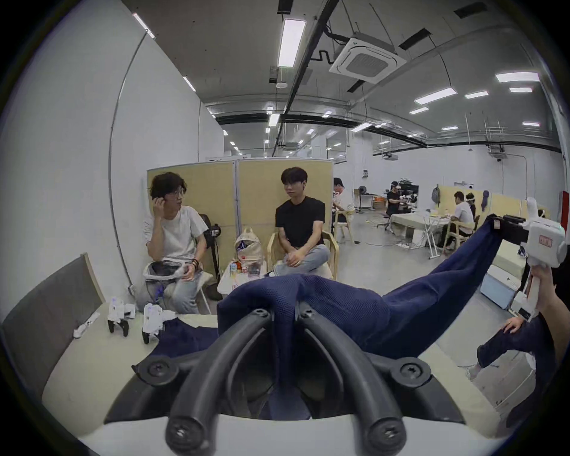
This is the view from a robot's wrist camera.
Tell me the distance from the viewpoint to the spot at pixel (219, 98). It's roughly 523.4 cm from the lens.
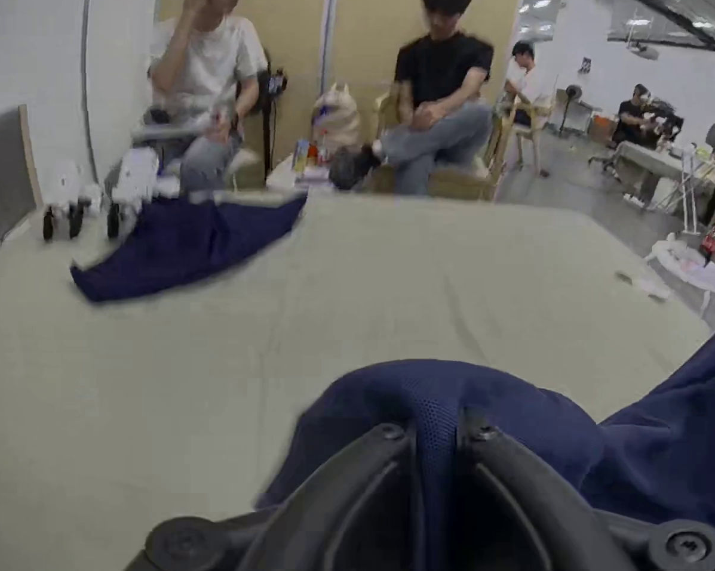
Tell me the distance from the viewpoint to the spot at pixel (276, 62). It's roughly 151.5 cm from the lens.
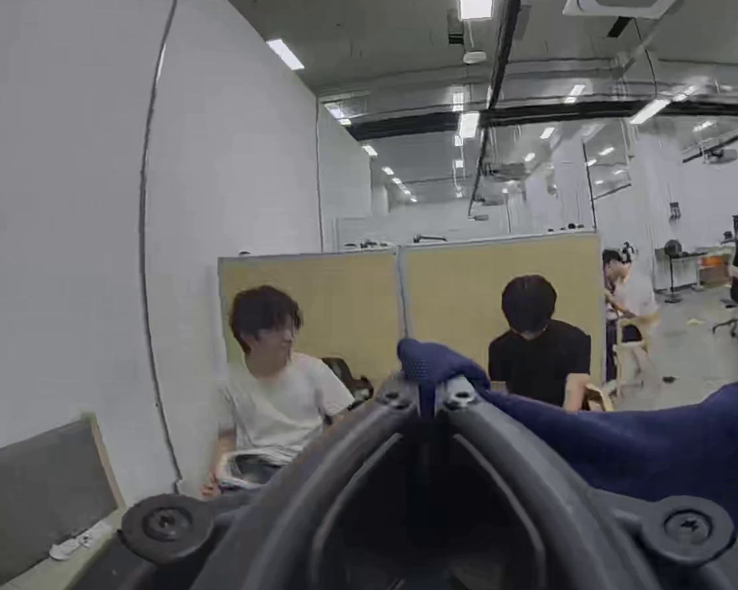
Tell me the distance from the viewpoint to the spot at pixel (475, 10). It's roughly 243.8 cm from the lens.
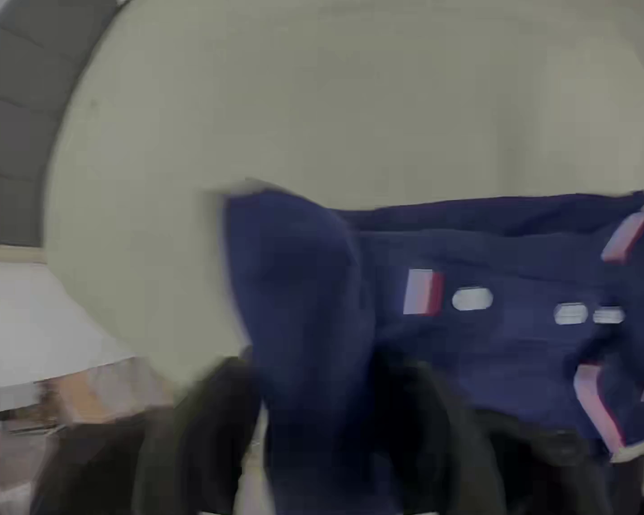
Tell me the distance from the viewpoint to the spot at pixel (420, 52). It's roughly 15.5 cm from the lens.
